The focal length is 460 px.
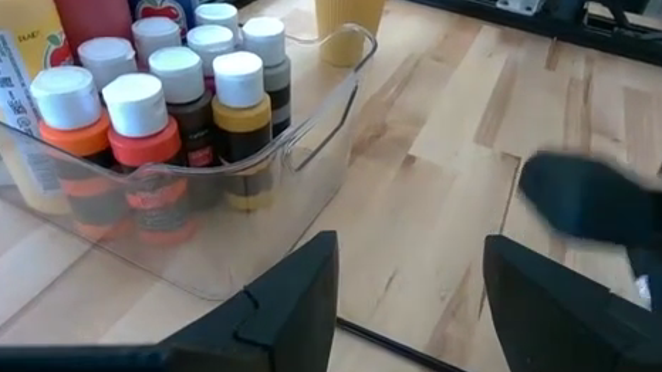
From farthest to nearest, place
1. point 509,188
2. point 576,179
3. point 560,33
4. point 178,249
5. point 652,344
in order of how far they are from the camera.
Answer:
point 560,33
point 509,188
point 178,249
point 576,179
point 652,344

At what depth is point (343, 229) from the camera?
30.9 centimetres

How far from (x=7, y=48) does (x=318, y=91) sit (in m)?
0.251

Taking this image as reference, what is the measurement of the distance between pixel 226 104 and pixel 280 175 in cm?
6.6

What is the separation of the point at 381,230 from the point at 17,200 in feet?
0.754

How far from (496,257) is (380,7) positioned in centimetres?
39.4

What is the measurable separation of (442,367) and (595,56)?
18.44 inches

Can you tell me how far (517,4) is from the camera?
1.875ft

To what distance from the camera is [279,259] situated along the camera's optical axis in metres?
0.284

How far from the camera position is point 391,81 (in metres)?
0.455

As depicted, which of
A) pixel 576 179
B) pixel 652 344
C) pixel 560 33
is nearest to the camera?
pixel 652 344

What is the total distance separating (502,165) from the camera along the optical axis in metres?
0.365

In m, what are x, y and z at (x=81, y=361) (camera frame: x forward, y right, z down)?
(0.037, -0.019, 0.013)

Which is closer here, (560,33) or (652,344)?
(652,344)

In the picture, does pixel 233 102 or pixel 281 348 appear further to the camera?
pixel 233 102

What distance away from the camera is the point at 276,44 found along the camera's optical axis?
11.41 inches

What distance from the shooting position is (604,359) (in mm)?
59

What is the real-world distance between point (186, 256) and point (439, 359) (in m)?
0.143

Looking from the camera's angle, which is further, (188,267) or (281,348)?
(188,267)

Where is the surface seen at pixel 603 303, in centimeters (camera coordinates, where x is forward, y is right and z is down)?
(6.7, 4.2, 1.8)

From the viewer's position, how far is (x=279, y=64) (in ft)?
0.992

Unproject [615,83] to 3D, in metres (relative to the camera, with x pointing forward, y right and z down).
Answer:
(0.484, 0.319, -0.115)

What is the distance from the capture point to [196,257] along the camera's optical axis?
0.244m
